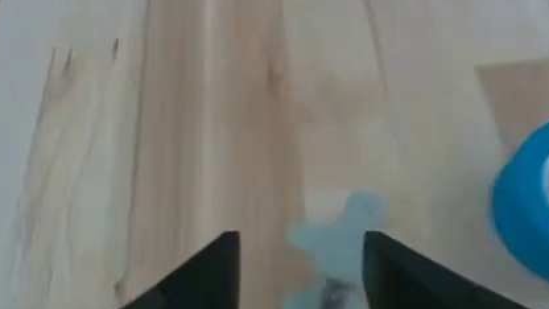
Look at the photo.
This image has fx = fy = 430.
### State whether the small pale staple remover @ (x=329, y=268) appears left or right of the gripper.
right

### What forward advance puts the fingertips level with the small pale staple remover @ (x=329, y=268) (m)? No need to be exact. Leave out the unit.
0.04

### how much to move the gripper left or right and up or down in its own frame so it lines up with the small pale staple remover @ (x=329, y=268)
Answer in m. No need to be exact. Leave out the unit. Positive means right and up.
(0.01, -0.03)

